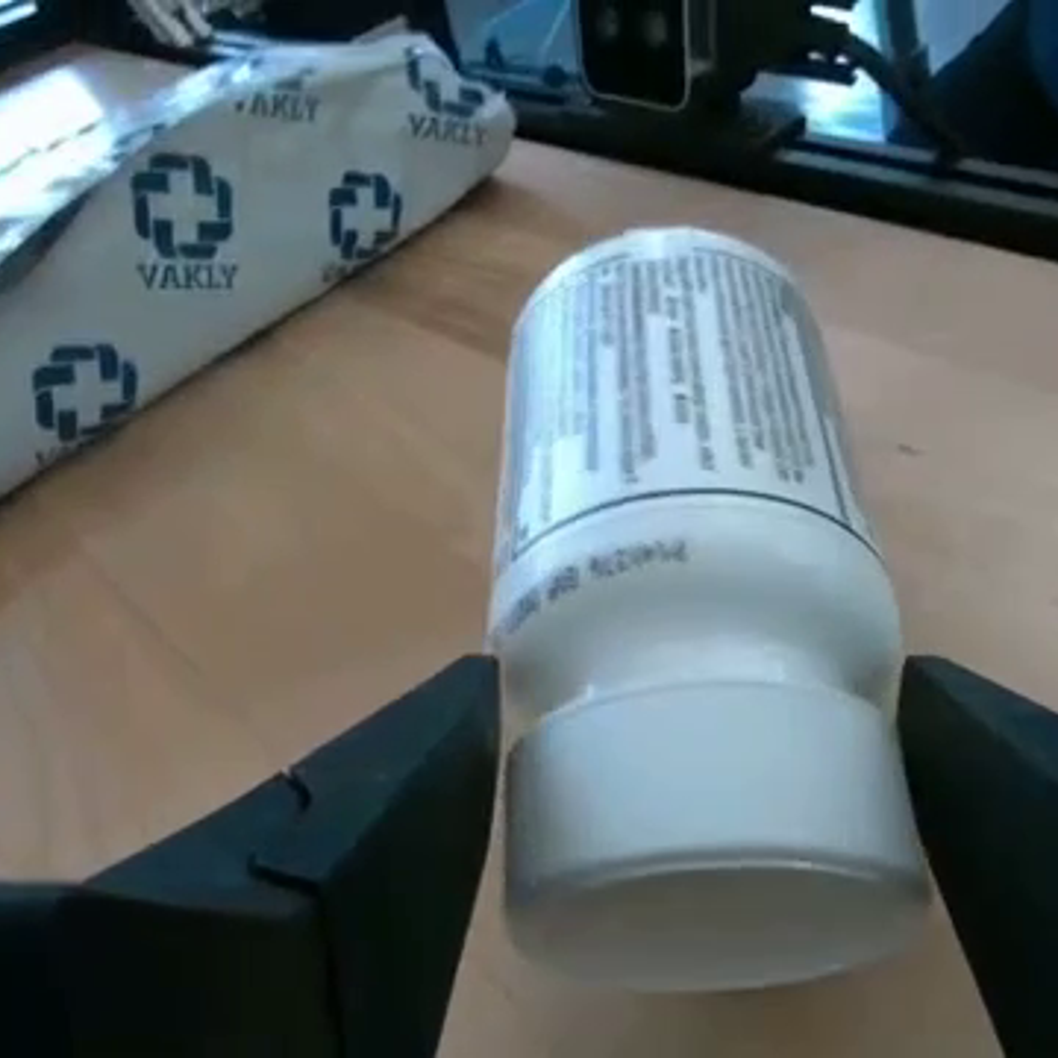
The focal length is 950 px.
distance camera the white pill bottle at x=689, y=589
Report lengths in meters.
Close to 0.096 m.

how long is the white pill bottle at x=689, y=589 actually, not in the image
Report lengths in meters.
My estimate is 0.099 m.

Would you mind estimating how wide the white pill bottle at x=689, y=589 is, in meters?
0.045 m wide.

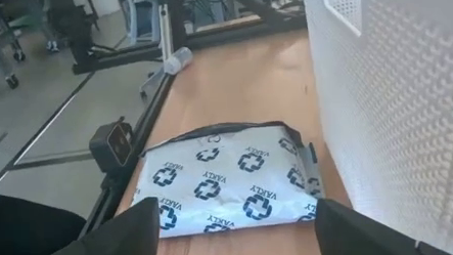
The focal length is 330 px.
distance camera the pack at x=230, y=183
Report lengths in meters.
Close to 0.295 m.

how long is the pack at x=230, y=183 actually, not in the image
Report lengths in meters.
My estimate is 0.187 m.

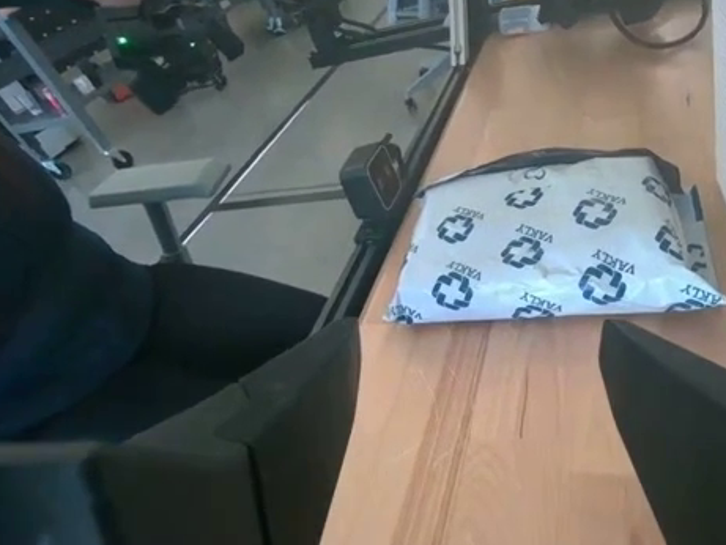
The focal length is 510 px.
distance camera the pack at x=558, y=255
Report lengths in meters.
Close to 0.283 m.

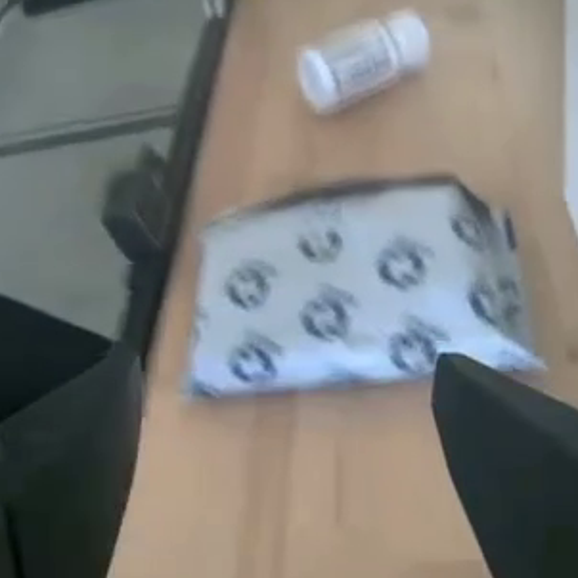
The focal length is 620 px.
distance camera the grey-white pack at x=362, y=288
Report lengths in meters.
Close to 0.326 m.

